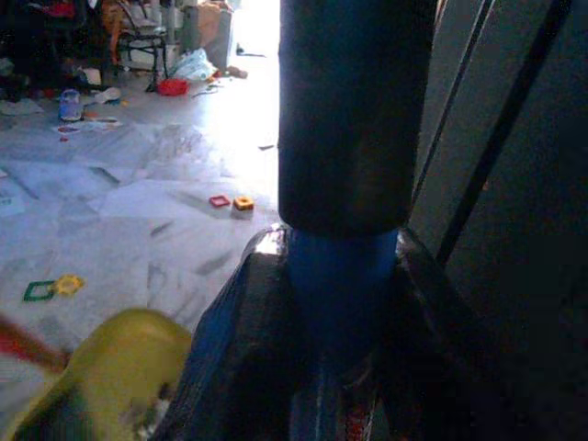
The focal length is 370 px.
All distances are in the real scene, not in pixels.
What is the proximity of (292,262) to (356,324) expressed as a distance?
0.054 feet

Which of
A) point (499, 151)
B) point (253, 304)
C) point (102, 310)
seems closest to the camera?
point (253, 304)

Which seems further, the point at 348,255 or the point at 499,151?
the point at 499,151

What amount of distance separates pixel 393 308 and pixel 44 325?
110.7cm

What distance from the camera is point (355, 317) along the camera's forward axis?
67 mm

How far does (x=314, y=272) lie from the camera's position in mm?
63

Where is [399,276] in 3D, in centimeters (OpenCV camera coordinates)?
(1.9, 1.1, 6.9)

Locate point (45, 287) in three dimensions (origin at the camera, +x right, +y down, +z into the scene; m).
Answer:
(-0.689, 0.199, 1.030)

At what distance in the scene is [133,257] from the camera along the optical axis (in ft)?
3.846

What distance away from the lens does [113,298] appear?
103.0 centimetres

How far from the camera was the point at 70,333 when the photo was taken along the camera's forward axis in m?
0.920

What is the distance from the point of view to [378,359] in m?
0.072

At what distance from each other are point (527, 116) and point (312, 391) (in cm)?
34.4

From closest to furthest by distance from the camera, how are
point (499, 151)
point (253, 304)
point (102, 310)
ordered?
point (253, 304), point (499, 151), point (102, 310)

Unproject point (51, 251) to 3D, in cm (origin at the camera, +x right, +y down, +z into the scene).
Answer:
(-74.8, 11.1, 114.8)

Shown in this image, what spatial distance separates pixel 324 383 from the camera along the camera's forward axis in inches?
2.77

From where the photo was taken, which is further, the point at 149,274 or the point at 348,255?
the point at 149,274

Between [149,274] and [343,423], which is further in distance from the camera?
[149,274]

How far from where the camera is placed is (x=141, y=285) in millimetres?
1082

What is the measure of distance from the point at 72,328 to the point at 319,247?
1074 millimetres

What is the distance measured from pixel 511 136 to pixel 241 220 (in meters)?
1.145

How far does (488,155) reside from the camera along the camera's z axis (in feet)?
1.169

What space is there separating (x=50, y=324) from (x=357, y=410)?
1.088m
